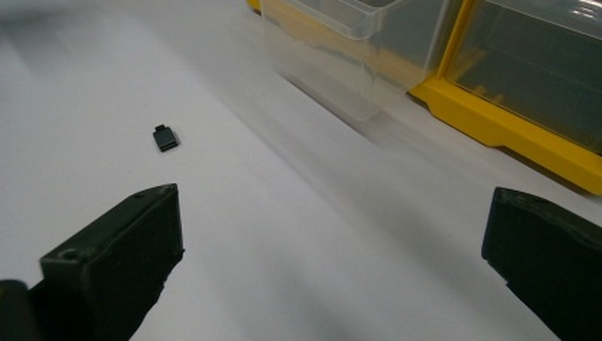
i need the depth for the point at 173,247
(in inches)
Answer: 3.3 inches
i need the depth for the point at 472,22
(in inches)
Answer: 8.1 inches
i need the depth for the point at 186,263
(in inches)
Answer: 7.2 inches
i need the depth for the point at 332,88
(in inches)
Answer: 8.6 inches
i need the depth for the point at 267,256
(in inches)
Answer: 7.3 inches
